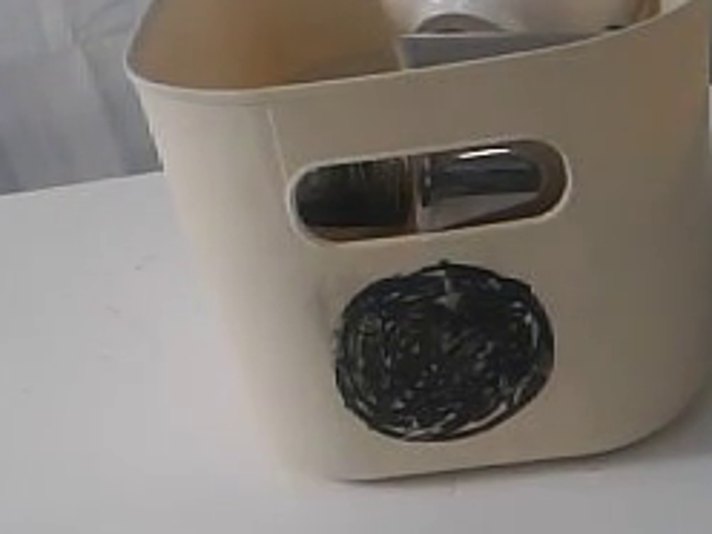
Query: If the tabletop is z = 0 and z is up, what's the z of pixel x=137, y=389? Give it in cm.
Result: 0.0 cm
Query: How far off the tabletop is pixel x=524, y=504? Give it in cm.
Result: 0.0 cm
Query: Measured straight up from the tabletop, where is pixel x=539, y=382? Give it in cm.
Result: 3.7 cm
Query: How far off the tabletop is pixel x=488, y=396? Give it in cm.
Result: 3.4 cm
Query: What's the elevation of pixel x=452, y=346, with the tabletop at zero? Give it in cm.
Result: 5.4 cm
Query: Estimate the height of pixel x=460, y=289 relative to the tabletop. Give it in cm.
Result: 7.4 cm
